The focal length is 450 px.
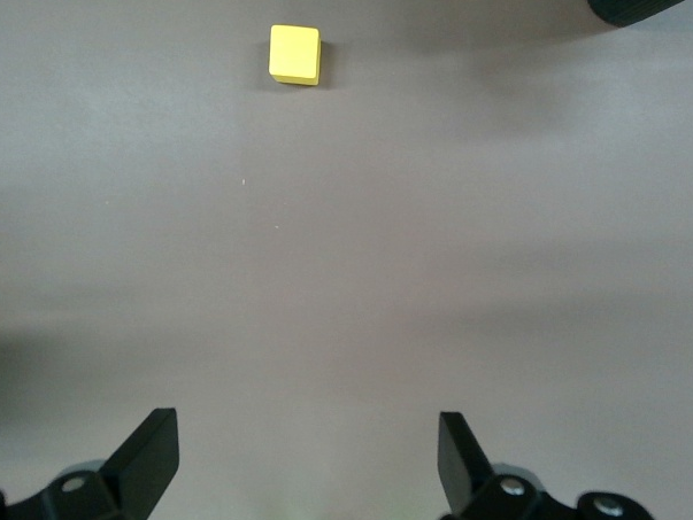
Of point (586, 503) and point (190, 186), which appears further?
point (190, 186)

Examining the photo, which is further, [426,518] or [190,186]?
[426,518]

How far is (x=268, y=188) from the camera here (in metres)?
0.541

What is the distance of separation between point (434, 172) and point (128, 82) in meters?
0.376

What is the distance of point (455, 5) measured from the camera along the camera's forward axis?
49.4cm

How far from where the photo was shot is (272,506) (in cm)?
64.7

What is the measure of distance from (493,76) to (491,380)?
0.385 meters

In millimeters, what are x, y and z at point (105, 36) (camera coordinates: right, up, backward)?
(-276, 257, -502)

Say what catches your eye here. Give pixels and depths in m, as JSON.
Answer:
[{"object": "block", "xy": [293, 54], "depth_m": 0.460}]

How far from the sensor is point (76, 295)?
0.573m

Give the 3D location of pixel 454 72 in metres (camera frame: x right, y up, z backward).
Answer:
(0.124, 0.215, -0.510)

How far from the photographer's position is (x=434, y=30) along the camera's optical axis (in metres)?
0.500

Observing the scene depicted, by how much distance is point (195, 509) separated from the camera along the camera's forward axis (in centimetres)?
64.9

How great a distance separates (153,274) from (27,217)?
17.1cm

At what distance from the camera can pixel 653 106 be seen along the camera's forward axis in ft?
1.697

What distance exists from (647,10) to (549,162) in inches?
6.65

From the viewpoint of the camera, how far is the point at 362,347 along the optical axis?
0.588 meters

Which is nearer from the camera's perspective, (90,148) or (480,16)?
(480,16)
